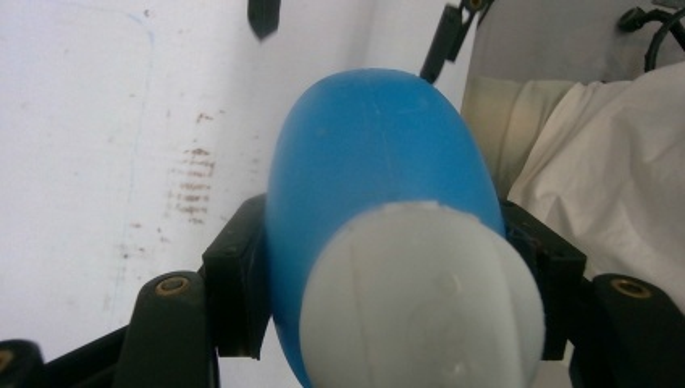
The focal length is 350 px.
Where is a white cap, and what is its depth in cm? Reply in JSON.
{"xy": [422, 316], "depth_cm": 5.2}
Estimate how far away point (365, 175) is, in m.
0.073
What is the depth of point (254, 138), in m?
0.338
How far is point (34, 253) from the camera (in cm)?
34.1
